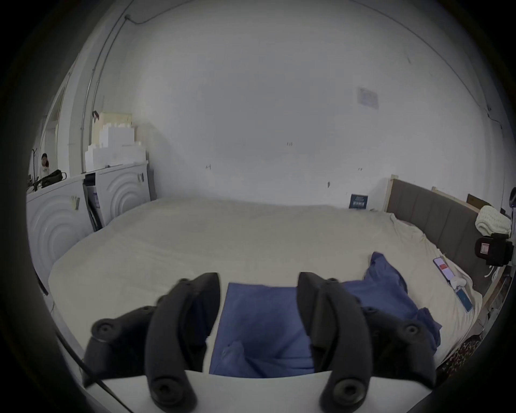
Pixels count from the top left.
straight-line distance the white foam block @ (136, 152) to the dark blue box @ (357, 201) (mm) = 1947
